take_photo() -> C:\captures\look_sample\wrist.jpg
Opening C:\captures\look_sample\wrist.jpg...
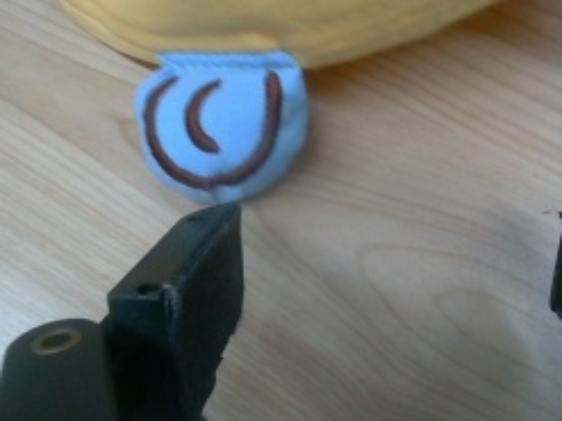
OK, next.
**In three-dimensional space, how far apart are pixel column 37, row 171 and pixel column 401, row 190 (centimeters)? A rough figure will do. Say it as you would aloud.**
ten centimetres

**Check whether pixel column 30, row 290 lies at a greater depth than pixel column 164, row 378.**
yes

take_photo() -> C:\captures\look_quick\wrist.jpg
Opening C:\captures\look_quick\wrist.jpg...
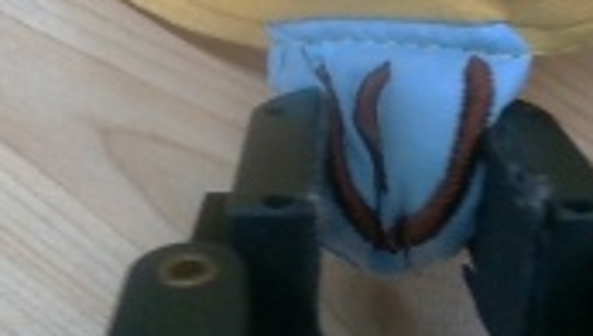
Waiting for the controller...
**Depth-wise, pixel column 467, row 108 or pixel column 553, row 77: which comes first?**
pixel column 467, row 108

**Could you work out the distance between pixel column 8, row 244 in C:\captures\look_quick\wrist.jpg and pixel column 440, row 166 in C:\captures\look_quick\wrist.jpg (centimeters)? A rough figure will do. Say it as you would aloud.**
eight centimetres

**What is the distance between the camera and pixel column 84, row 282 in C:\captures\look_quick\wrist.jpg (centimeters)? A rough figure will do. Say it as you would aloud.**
thirteen centimetres

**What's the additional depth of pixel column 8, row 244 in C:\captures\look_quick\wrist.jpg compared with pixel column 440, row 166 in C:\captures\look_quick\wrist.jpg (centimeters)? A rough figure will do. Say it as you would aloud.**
four centimetres

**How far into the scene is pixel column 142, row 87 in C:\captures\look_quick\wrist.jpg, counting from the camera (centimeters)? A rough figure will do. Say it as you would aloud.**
fourteen centimetres

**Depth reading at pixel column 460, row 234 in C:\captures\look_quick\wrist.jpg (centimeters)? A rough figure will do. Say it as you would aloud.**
nine centimetres

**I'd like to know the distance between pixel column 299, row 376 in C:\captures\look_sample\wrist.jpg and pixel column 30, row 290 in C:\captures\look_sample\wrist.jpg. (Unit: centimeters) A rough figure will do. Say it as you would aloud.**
seven centimetres

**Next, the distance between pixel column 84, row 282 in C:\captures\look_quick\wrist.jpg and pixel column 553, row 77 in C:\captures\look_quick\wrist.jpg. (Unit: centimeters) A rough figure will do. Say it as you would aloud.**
nine centimetres

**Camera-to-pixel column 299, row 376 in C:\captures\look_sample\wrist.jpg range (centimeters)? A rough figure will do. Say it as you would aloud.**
eleven centimetres

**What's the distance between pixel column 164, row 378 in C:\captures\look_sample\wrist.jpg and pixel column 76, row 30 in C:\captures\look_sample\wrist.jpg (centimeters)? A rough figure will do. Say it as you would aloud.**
thirteen centimetres

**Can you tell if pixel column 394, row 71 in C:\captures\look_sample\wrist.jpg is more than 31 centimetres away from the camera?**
no

